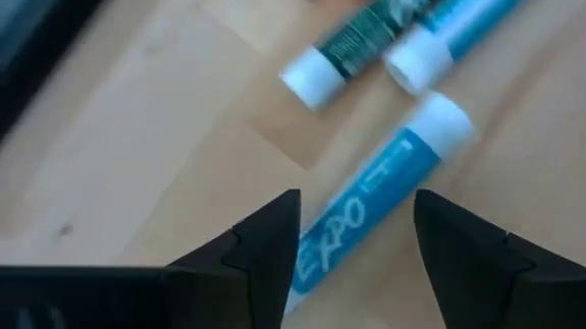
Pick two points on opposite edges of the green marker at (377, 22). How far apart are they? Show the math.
True size ≈ 1.6 cm
Edges: (363, 7), (394, 40)
Apparent size = sqrt((394 - 363)^2 + (40 - 7)^2) = 45 px
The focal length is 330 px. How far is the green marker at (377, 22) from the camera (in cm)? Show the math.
Depth = focal length * true size / apparent size = 330 * 1.6 / 45 = 11.7 cm
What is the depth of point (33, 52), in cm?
16.5
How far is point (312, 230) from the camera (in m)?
0.113
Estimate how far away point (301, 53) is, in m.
0.137
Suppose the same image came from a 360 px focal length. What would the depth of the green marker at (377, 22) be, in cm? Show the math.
Depth = focal length * true size / apparent size = 360 * 1.6 / 45 = 12.8 cm
